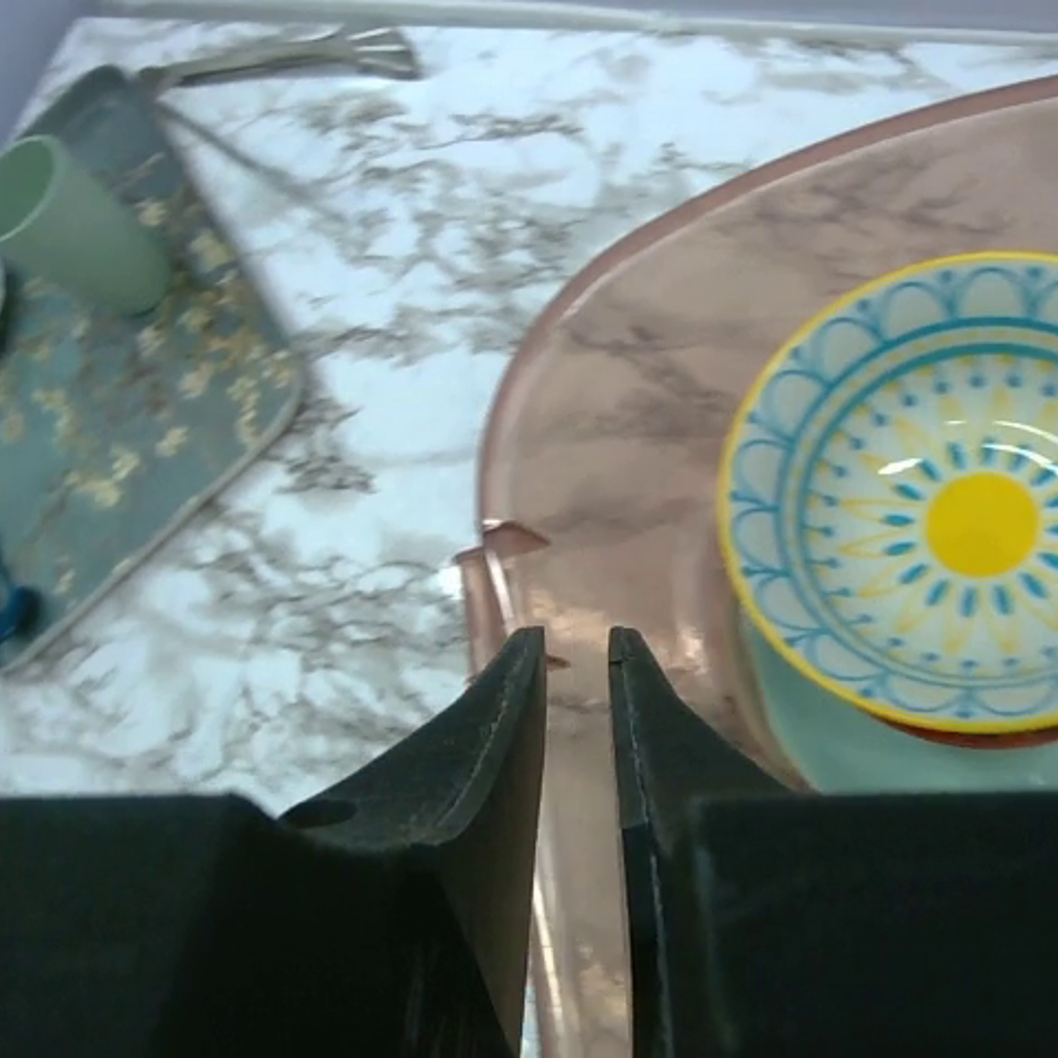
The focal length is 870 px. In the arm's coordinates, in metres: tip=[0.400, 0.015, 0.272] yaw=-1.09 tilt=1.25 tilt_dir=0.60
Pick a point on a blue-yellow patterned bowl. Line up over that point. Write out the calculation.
Blue-yellow patterned bowl: at (995, 479)
Where the gripper would land: (804, 771)
Offset right in the image ≈ 0.081 m
Offset up in the image ≈ 0.065 m
Image right, in the arm's axes = (cos(yaw), sin(yaw)) = (cos(-1.09), sin(-1.09)) = (0.462, -0.887)
Image up, in the arm's axes = (-sin(yaw), cos(yaw)) = (0.887, 0.462)
Move = offset right × image right + offset up × image up = 0.081 × (0.462, -0.887) + 0.065 × (0.887, 0.462) = (0.095, -0.042) m
Target = tip + move = (0.400, 0.015) + (0.095, -0.042) = (0.495, -0.027) m
Length of the move = √(0.095² + (-0.042)²) = 0.104 m
Lined up before the move (within 0.02 m)? 0.104 ≥ 0.02, so no
